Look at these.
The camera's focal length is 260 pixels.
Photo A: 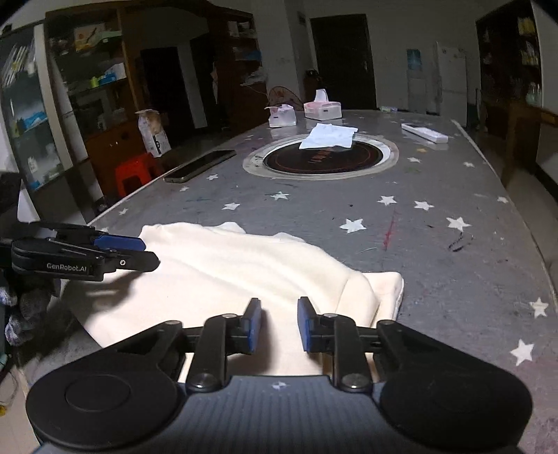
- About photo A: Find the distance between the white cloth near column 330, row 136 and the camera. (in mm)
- around 561 mm
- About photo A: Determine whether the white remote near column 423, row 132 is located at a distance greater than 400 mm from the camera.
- yes
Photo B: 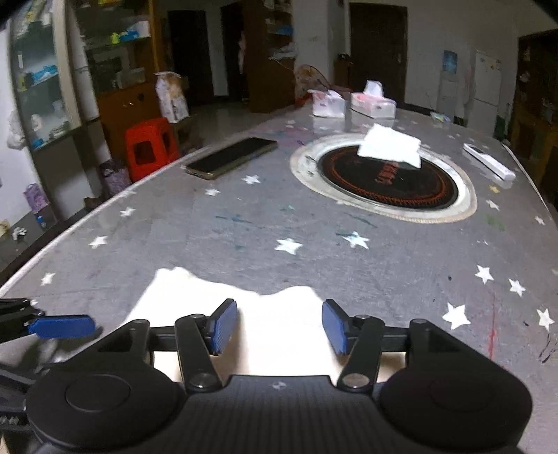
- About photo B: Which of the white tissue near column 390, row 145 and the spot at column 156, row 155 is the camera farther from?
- the spot at column 156, row 155
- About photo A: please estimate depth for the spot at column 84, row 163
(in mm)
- around 1389 mm
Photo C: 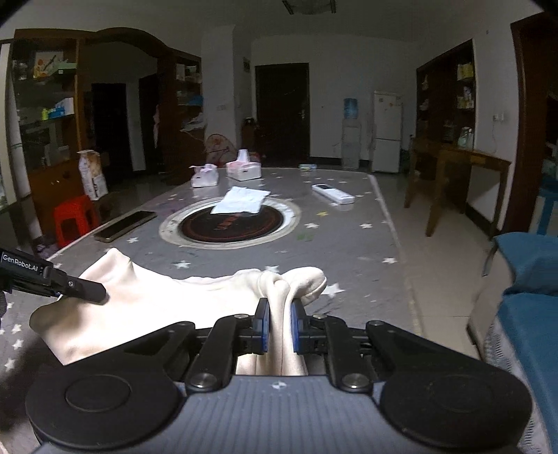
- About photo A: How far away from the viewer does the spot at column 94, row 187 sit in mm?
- around 1522 mm
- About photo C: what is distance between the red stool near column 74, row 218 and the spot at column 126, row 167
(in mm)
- around 3364 mm
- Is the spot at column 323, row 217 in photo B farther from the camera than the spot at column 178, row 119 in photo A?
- no
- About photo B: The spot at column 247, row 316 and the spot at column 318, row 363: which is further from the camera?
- the spot at column 247, row 316
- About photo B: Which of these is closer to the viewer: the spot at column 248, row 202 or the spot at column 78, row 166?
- the spot at column 248, row 202
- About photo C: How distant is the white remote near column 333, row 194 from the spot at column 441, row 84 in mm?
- around 3779 mm
